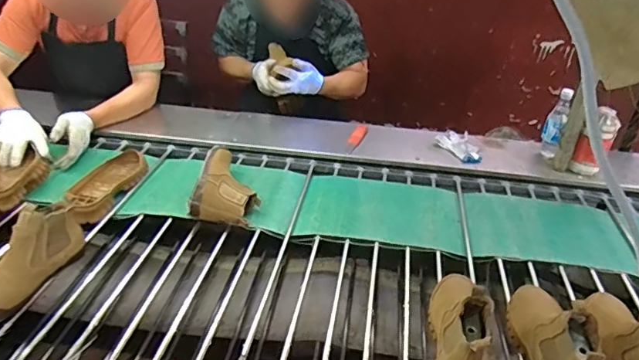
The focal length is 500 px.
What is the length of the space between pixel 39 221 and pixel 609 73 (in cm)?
92.8

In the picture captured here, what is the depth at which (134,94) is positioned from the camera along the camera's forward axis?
151.0 centimetres

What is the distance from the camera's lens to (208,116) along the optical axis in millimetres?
1571

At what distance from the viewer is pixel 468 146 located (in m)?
1.50

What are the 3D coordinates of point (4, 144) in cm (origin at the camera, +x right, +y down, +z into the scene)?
(-73.3, -8.0, 123.0)

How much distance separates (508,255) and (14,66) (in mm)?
1419

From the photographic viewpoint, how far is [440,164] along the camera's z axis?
1.42 metres

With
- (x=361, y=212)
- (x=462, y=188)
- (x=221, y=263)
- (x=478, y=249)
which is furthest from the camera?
(x=221, y=263)

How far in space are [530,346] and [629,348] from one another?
0.498 ft

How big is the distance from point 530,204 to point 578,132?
254 mm

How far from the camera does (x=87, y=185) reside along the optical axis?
1217mm

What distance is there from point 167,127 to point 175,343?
656mm

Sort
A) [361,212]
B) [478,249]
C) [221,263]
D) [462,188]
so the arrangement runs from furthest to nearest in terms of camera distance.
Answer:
[221,263], [462,188], [361,212], [478,249]

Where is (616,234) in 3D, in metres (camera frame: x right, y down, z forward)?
(0.757, 0.138, 1.207)

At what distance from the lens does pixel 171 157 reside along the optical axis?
1415 mm

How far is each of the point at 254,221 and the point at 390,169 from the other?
17.91 inches

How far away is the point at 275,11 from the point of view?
1.60m

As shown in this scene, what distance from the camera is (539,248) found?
1.14 metres

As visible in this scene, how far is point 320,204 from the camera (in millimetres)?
1260

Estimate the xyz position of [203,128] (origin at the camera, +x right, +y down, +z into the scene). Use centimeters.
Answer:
(-34.6, -15.3, 153.9)

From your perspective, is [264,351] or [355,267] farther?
[355,267]

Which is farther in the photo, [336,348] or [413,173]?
[413,173]

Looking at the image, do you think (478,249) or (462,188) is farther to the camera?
(462,188)
